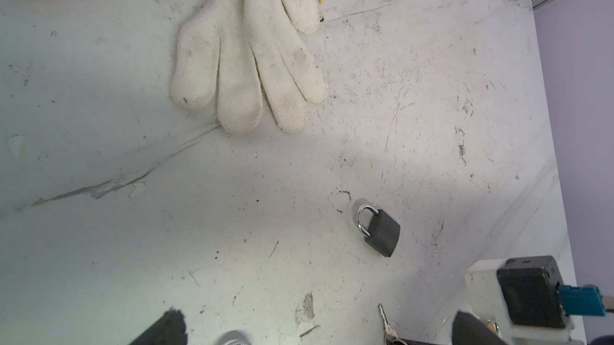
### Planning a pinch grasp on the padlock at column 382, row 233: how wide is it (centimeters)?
3.2 centimeters.

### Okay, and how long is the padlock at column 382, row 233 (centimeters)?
4.5 centimeters.

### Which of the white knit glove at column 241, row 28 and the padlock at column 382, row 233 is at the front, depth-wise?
The white knit glove.

